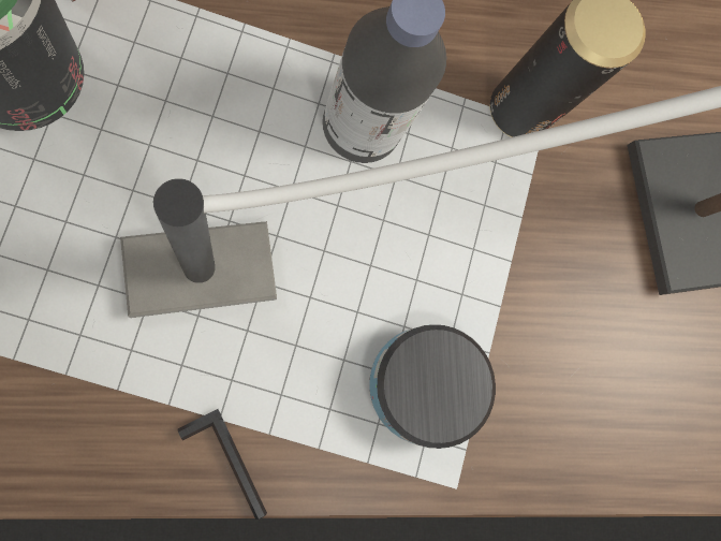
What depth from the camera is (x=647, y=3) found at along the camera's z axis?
1.950 ft

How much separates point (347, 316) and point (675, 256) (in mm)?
262

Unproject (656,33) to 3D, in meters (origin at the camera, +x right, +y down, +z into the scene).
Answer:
(0.252, -0.203, 0.591)

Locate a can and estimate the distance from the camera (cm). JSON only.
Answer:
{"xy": [568, 64], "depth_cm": 43.4}

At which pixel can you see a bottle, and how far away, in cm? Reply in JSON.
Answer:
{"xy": [384, 78], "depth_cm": 39.8}

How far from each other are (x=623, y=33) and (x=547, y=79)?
0.176 ft

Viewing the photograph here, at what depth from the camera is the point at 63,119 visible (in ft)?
1.590

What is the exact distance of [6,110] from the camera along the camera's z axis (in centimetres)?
43.6

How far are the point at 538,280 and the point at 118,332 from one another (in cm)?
31.8

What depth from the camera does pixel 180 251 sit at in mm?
359

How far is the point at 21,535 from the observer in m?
1.178

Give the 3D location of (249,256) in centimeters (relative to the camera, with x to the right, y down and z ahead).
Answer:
(-8.0, -1.0, 47.8)

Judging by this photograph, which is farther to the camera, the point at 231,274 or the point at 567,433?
the point at 567,433

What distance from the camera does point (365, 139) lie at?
0.472 metres

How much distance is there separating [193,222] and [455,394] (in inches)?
9.57

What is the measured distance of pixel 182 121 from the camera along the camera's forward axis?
0.501 meters

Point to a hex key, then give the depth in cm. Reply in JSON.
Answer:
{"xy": [230, 454], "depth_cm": 46.0}

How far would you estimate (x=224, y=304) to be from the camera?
471 mm
